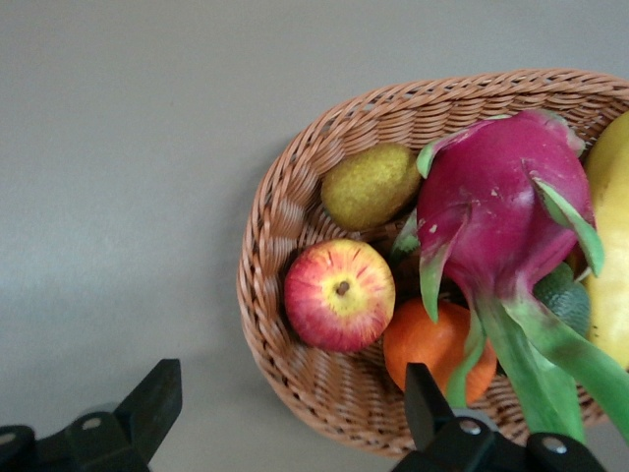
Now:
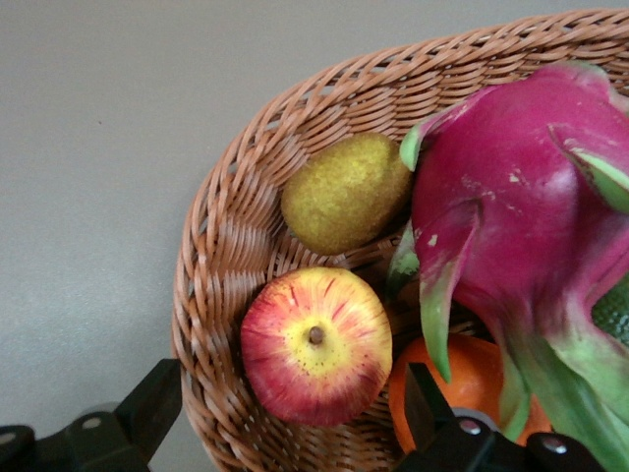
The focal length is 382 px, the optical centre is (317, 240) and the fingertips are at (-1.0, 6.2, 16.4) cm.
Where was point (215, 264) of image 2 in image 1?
[272, 229]
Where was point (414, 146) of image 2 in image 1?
[428, 160]
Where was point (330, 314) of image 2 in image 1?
[355, 273]
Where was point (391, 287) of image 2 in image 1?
[393, 260]
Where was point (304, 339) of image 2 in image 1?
[334, 290]
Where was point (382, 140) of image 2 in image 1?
[404, 150]
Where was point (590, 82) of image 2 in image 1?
[555, 127]
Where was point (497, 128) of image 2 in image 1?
[487, 155]
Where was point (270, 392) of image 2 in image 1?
[308, 324]
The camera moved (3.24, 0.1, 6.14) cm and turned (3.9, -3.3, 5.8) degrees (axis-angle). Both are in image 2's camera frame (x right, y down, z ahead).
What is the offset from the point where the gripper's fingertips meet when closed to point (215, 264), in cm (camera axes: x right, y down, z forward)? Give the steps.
In image 1: (272, 229)
Lens distortion: small
Without the rotation = (272, 229) rotated by (-3.9, 3.3, -5.8) degrees = (295, 258)
Shift in x = 295 − 215 = 80 px
Pixels from centre = 295 − 317 = -22 px
Depth = (focal length × move right − pixels from centre × move ahead) ÷ shift = (382 × 3.24 − (-22) × 6.14) ÷ 80 = (1237.68 − (-135.08)) ÷ 80 = 1372.76 ÷ 80 = 17.2 cm
Right of the camera = (x − centre x) × depth ÷ focal length = (215 − 317) × 17.2 ÷ 382 = -4.6 cm
Down from the camera = (y − centre y) × depth ÷ focal length = (264 − 240) × 17.2 ÷ 382 = 1.1 cm
From the fingertips = (right, down, depth) − fingertips = (-4.6, 1.1, 17.2) − (-1.0, 6.2, 16.4) = (-3.6, -5.1, 0.8) cm
Between the fingers? no
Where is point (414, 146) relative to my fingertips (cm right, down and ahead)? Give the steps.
In image 1: (428, 160)
Lens distortion: small
Without the rotation = (428, 160) rotated by (-3.9, 3.3, -5.8) degrees = (443, 174)
Shift in x = 443 − 414 = 29 px
Pixels from centre = 443 − 317 = 126 px
Depth = (focal length × move right − pixels from centre × move ahead) ÷ shift = (382 × 3.24 − 126 × 6.14) ÷ 29 = (1237.68 − 773.64) ÷ 29 = 464.04 ÷ 29 = 16.0 cm
Right of the camera = (x − centre x) × depth ÷ focal length = (414 − 317) × 16.0 ÷ 382 = 4.1 cm
Down from the camera = (y − centre y) × depth ÷ focal length = (146 − 240) × 16.0 ÷ 382 = -3.9 cm
From the fingertips = (right, down, depth) − fingertips = (4.1, -3.9, 16.0) − (-1.0, 6.2, 16.4) = (5.1, -10.1, -0.4) cm
Between the fingers? no
